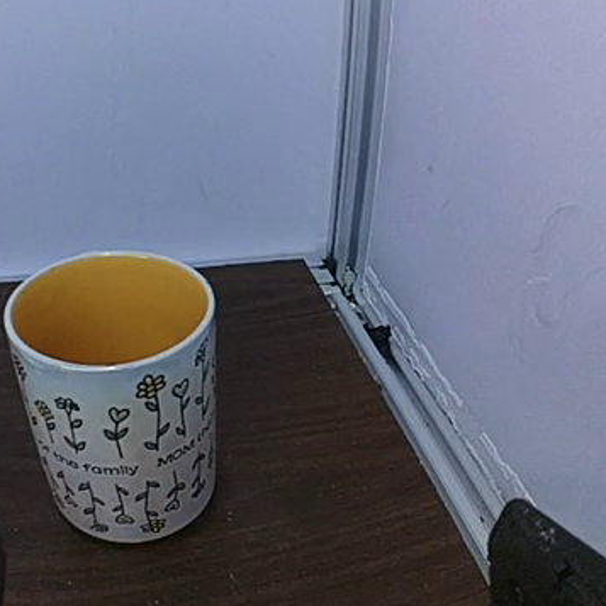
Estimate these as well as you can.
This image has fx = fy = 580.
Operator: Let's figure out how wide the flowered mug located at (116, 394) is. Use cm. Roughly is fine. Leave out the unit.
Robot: 8
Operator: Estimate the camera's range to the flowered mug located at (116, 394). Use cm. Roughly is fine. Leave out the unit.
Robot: 20
